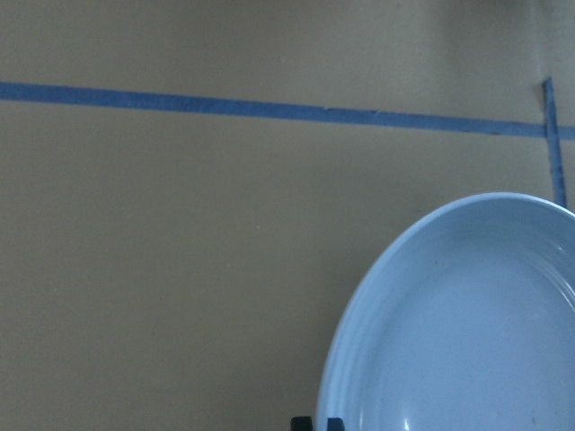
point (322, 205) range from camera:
245 millimeters.
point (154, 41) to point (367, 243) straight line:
170 millimeters.
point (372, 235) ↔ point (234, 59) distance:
133 millimeters.
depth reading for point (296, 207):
241 millimeters.
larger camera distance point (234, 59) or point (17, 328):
Point (234, 59).
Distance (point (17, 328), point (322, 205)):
169 millimeters.
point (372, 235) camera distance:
249 millimeters.
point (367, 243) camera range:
247 millimeters.
